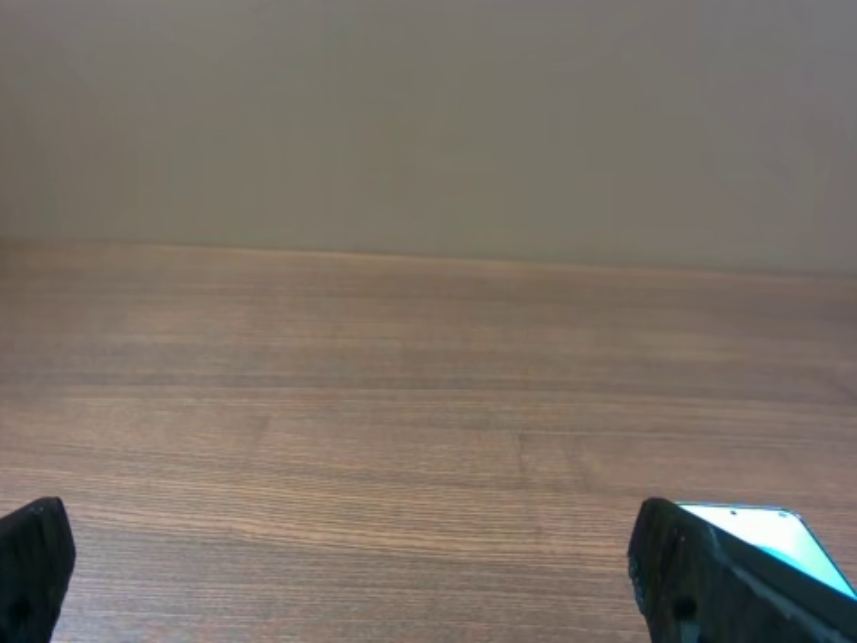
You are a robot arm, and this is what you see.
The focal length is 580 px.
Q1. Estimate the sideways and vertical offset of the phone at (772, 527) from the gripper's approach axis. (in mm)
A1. Right 219 millimetres, down 158 millimetres.

